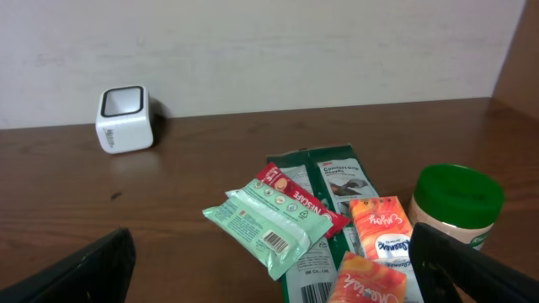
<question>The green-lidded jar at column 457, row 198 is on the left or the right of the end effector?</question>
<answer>Right.</answer>
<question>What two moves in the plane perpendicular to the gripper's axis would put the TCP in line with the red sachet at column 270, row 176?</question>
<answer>Right 3 millimeters, then down 120 millimeters.</answer>
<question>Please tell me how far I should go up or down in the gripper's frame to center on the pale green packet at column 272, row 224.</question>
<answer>Down 123 millimeters.</answer>
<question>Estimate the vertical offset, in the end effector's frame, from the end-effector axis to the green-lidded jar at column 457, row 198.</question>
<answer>Down 67 millimeters.</answer>
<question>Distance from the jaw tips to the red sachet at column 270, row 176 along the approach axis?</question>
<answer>Around 261 millimeters.</answer>
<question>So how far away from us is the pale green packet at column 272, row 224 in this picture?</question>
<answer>Around 293 millimeters.</answer>
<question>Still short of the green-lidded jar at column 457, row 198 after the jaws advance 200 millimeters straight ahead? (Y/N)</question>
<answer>N.</answer>
